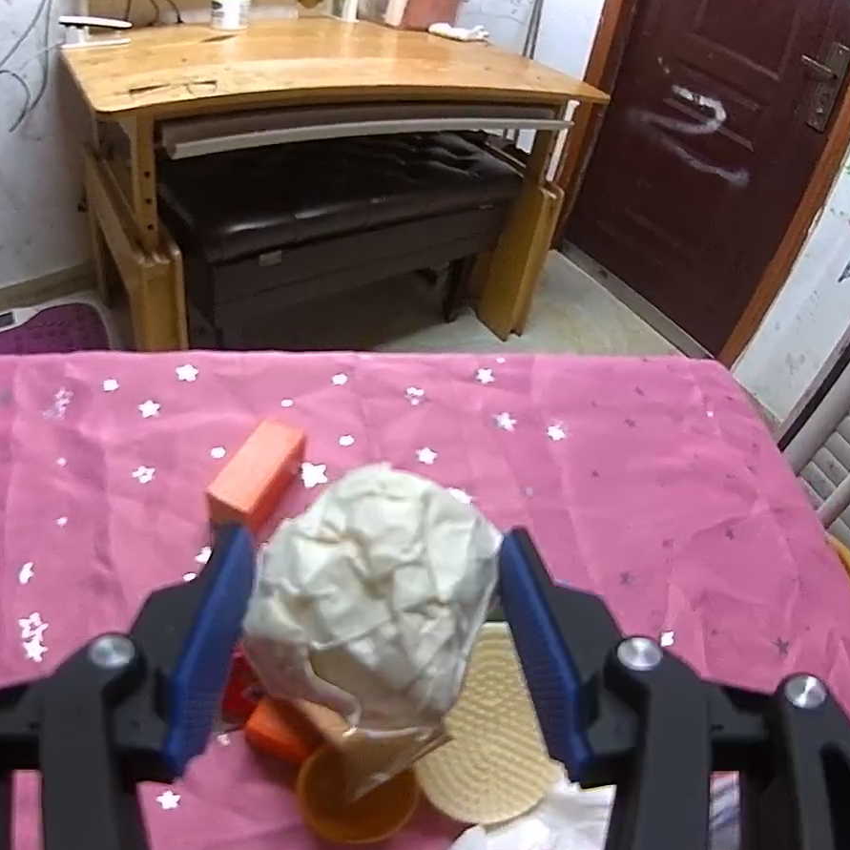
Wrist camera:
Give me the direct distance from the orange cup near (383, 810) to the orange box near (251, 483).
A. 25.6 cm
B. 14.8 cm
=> B.
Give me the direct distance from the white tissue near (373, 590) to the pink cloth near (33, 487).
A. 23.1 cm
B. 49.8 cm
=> A.
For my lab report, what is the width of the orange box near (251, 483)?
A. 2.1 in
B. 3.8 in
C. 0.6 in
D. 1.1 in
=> D.
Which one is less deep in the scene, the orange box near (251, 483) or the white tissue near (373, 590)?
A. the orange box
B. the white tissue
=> B.
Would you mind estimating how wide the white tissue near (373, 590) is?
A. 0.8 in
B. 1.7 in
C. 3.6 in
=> B.
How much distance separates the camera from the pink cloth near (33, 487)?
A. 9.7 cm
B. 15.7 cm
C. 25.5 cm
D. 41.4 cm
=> C.
